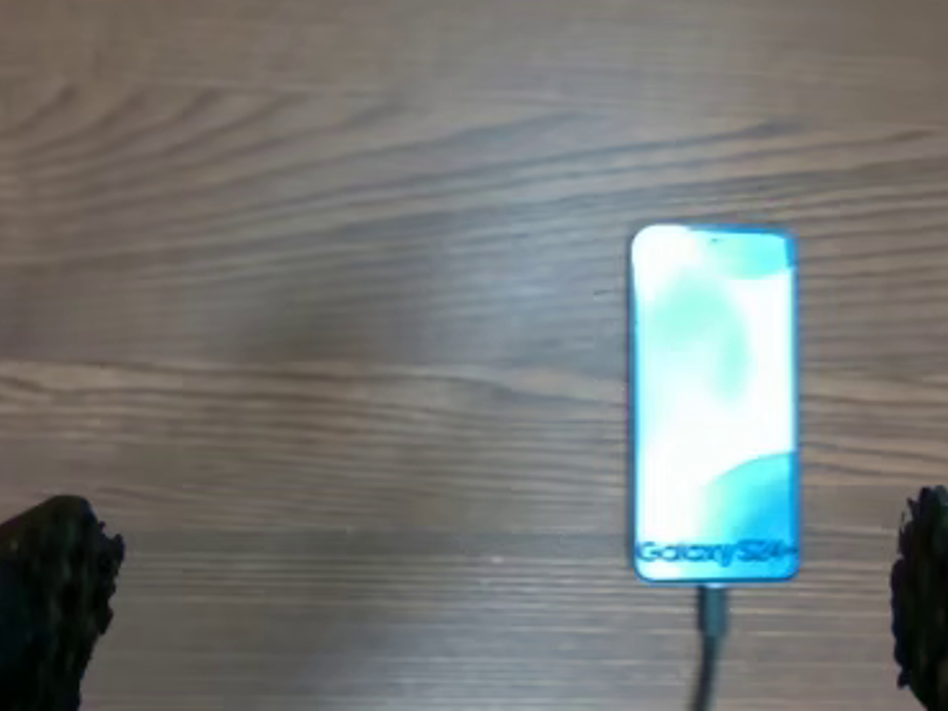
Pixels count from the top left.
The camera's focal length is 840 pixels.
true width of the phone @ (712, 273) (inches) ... 3
